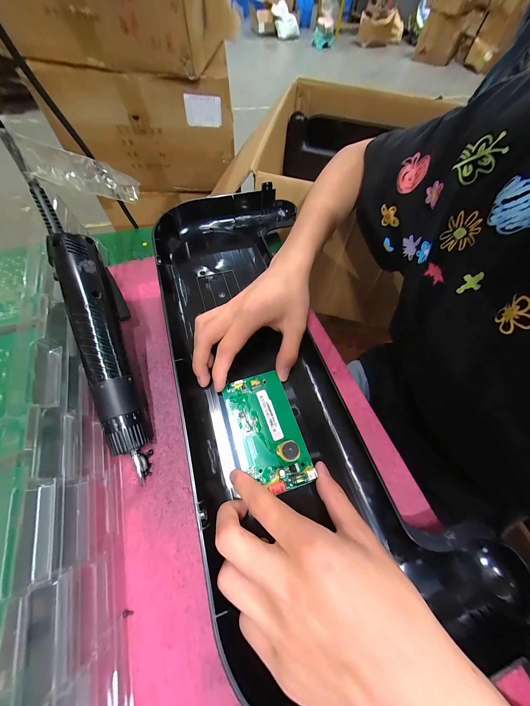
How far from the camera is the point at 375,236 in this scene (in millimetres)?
322

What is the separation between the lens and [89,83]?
0.61m

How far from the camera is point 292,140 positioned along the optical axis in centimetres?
66.9

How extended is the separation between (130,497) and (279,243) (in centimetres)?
36.0

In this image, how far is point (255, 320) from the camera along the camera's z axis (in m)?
0.21

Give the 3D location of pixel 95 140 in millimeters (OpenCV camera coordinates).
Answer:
(-505, -636, 694)

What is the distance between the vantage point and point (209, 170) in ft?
2.61

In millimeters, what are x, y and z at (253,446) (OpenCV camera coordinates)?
(-11, 85, 210)

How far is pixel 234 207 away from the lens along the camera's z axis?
1.144 ft

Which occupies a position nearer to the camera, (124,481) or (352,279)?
(124,481)

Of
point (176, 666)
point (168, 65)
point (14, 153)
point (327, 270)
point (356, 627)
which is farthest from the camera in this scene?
point (168, 65)

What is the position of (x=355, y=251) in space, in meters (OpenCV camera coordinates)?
(0.170, -0.190, 0.435)

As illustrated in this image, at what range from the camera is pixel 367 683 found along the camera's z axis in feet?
0.35

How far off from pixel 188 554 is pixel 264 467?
8.4 cm

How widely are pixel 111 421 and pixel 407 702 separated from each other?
0.23 meters

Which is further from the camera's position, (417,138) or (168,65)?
(168,65)

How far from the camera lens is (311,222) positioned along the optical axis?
0.869 ft

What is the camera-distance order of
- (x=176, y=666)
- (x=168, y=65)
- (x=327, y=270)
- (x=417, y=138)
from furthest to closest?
(x=168, y=65)
(x=327, y=270)
(x=417, y=138)
(x=176, y=666)

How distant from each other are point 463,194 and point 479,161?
2.4 cm

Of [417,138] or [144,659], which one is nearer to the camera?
[144,659]

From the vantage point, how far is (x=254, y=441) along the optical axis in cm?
21.2

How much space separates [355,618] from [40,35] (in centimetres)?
120.4

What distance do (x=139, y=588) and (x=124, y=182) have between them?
13.64 inches
